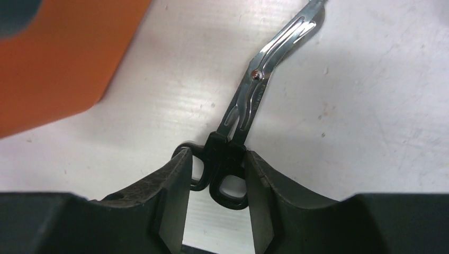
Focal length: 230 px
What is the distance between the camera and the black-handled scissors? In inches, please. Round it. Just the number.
6
